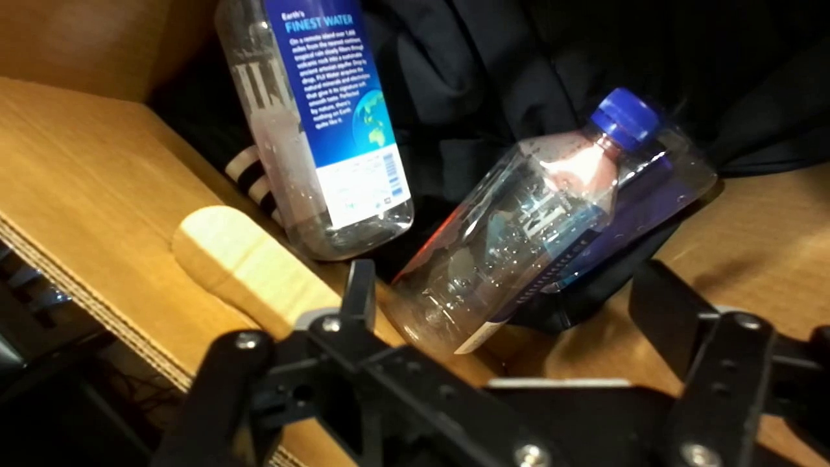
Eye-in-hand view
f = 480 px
What width must the gripper clear to close on the blue cap located at (624, 117)?
Probably around 1.2 inches.
How far does the blue cap located at (624, 117) lie from the point of view of this shot?
Estimated at 9.7 inches.
Please tell me the depth of the blue-labelled bottle located at (298, 56) as seen from the camera.
It's 8.9 inches away.
Measure the straight-line distance from the blue-labelled bottle located at (298, 56) to the blue cap located at (624, 117).
approx 6.6 inches
